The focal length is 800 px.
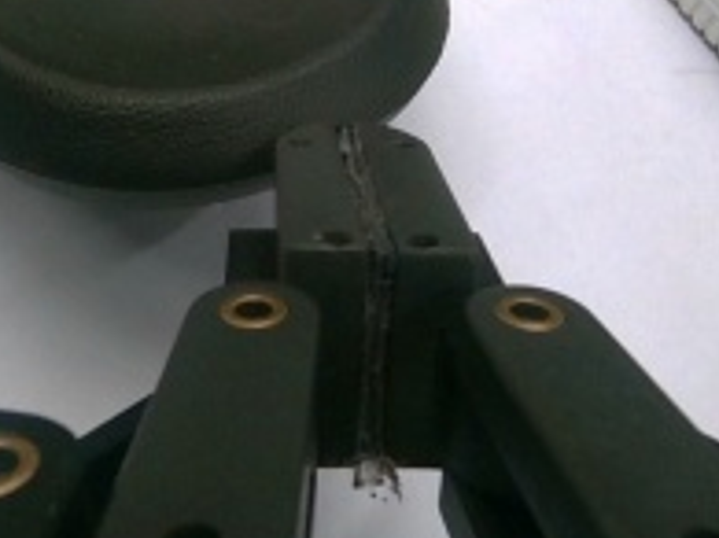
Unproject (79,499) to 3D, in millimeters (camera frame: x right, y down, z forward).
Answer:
(-21, 17, 60)

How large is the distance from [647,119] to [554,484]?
0.136 meters

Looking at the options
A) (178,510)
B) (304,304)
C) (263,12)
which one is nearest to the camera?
(178,510)

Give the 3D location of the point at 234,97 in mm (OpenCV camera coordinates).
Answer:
(-16, -22, 102)

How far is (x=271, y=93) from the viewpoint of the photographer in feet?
0.343

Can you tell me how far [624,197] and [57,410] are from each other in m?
0.116

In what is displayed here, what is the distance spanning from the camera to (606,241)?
0.528ft

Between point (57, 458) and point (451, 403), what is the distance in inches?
1.59

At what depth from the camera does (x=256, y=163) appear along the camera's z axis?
0.104 m

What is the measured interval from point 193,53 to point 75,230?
4.8 cm

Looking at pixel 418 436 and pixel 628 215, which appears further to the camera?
pixel 628 215

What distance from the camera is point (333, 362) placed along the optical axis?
8.5 cm

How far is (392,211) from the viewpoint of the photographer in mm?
89

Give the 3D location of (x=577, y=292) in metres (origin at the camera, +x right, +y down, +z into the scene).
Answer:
(0.040, 0.004, 0.154)

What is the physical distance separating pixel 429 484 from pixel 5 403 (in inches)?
2.63

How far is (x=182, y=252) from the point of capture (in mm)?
141

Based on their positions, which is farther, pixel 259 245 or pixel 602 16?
pixel 602 16

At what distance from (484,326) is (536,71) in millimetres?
118

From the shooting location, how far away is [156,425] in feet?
0.202

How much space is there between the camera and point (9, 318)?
0.128 m

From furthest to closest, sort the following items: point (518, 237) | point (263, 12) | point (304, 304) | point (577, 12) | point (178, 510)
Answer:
point (577, 12) → point (518, 237) → point (263, 12) → point (304, 304) → point (178, 510)

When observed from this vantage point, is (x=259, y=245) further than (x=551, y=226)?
No

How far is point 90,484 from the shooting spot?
2.44 inches
